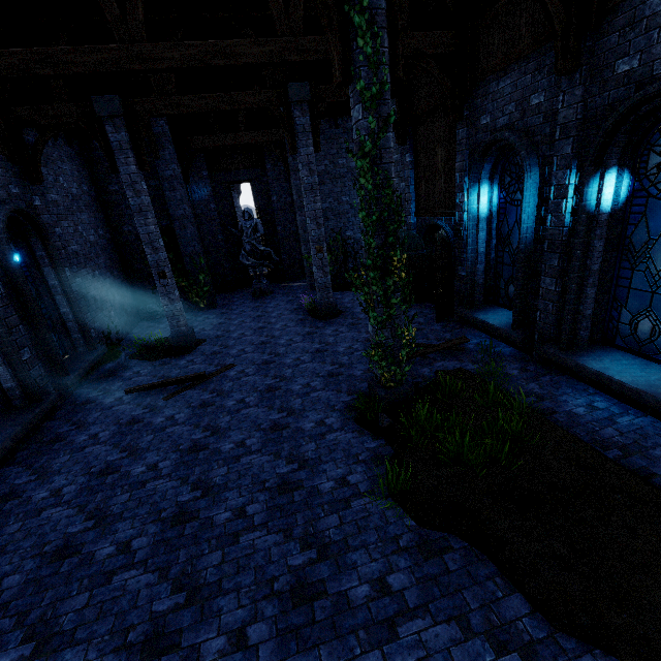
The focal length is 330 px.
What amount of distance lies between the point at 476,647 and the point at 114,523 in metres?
4.74

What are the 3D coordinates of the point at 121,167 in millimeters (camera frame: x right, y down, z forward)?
(-5685, -4422, 8984)

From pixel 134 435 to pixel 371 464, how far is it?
15.9ft

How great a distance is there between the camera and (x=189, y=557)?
13.4 ft

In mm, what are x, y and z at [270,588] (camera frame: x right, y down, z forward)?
(-666, 2842, 3645)

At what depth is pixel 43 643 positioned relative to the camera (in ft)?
11.2

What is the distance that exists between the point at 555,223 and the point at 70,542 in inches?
368

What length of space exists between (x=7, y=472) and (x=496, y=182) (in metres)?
11.8

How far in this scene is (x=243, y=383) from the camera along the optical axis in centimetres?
811

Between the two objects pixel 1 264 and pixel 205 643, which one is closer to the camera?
pixel 205 643

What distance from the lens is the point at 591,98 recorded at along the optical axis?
206 inches

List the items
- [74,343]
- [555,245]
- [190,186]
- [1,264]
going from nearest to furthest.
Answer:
[555,245]
[1,264]
[74,343]
[190,186]

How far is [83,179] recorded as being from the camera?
1202 cm

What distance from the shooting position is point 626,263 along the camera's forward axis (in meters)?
5.59

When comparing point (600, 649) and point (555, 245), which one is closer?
point (600, 649)

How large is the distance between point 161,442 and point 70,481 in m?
1.45

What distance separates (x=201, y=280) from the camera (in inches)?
573

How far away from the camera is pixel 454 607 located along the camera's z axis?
3258mm

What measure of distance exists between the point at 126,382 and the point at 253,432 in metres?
4.96

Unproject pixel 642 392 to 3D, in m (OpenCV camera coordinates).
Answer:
(4.74, 0.95, 5.01)

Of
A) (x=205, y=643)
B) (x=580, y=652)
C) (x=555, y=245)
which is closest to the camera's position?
(x=580, y=652)

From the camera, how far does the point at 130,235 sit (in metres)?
13.7

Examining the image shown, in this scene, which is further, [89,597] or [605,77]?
[605,77]
